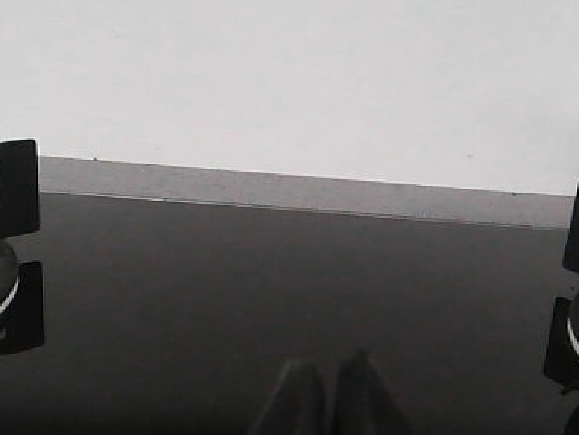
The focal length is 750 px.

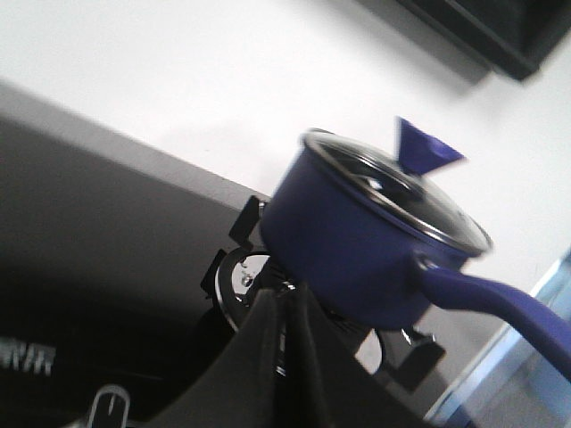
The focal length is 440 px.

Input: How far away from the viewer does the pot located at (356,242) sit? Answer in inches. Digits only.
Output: 11.5
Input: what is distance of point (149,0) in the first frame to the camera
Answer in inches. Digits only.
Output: 21.4
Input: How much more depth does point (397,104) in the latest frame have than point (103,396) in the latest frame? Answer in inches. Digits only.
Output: 16.2
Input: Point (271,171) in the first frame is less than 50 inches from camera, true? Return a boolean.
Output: true
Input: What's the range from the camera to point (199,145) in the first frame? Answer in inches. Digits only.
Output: 22.8
